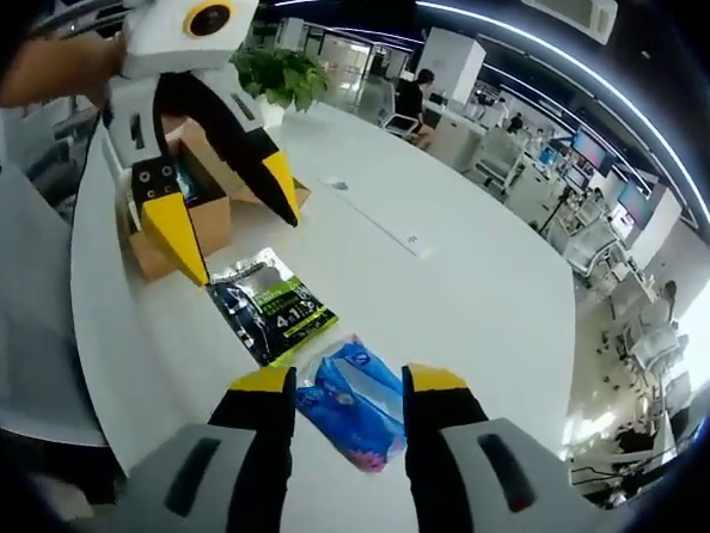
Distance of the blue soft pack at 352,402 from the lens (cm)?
21.3
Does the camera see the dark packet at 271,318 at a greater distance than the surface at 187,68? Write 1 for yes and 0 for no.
1
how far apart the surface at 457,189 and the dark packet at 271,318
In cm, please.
73.4
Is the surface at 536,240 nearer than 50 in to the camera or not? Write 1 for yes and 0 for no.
1
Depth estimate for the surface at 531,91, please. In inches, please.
147.3
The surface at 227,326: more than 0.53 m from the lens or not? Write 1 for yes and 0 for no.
0
